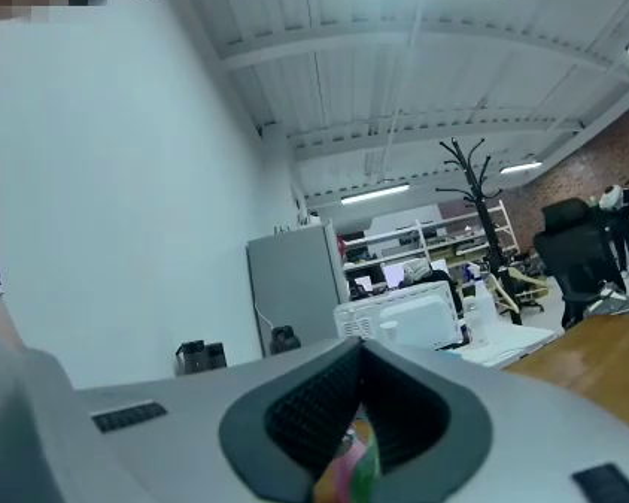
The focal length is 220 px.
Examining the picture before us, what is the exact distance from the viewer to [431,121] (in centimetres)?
226.9

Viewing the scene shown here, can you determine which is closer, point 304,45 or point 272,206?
point 304,45

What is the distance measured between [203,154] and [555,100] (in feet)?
13.681

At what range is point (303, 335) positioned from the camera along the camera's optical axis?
4.019 ft

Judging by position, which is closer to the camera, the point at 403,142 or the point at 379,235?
the point at 403,142

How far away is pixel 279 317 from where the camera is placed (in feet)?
4.153

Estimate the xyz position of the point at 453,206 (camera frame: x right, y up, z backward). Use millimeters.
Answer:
(2560, 806, -3576)

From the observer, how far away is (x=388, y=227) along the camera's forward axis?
3.677m

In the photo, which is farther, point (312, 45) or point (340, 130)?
point (340, 130)

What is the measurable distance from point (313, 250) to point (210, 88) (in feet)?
3.804

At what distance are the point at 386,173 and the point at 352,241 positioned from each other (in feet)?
4.258

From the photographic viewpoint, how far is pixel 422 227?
341.2 centimetres

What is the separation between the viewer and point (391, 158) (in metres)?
3.076

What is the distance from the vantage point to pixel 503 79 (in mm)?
1472

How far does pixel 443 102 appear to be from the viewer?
75.64 inches

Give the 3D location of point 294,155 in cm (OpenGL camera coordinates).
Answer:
(-27.5, 116.5, -264.3)

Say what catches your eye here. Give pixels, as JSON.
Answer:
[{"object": "thin green-and-pink strip", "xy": [345, 487]}]

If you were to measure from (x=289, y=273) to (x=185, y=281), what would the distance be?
0.588 metres
